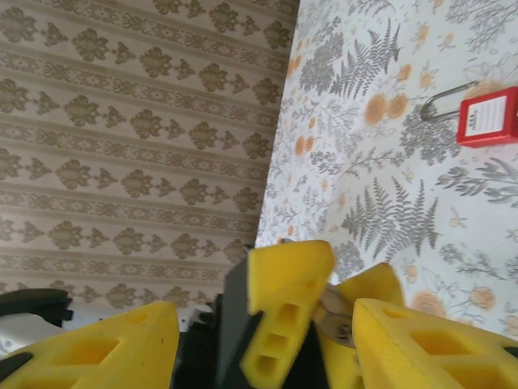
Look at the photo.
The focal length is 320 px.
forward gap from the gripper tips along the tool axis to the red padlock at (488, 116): 17.7 centimetres
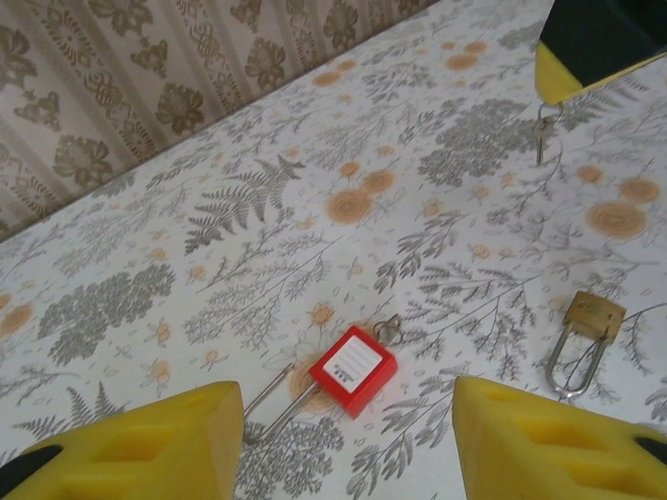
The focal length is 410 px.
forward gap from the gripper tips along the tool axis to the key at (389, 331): 15.9 centimetres
